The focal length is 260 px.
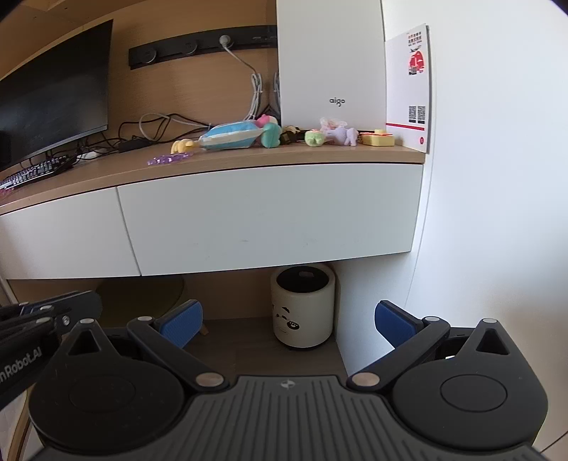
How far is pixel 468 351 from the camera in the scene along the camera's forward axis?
0.220 ft

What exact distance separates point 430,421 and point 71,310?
0.638 ft

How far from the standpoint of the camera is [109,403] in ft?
0.144

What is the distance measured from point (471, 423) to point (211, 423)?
58 millimetres

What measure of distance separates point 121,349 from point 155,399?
44 millimetres

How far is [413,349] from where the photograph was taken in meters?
0.075

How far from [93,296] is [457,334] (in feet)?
0.673

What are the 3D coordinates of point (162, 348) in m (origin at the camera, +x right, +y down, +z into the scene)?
(-0.042, 0.033, 0.074)

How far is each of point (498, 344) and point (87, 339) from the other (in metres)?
0.153

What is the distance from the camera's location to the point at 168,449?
0.118 ft

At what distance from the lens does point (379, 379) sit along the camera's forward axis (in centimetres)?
6.1

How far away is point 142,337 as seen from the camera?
0.078 metres

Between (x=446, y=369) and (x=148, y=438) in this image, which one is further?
(x=446, y=369)

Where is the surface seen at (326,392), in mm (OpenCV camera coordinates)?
(9, 36, 57)

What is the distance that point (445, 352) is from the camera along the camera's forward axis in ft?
0.279

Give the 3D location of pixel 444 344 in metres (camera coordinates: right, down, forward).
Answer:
(0.059, 0.037, 0.084)

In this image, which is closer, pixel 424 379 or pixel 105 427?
pixel 105 427

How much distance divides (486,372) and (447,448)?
0.031 m

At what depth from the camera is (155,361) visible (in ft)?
0.228

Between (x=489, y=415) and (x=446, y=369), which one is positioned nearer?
(x=489, y=415)

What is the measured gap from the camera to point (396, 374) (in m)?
0.063
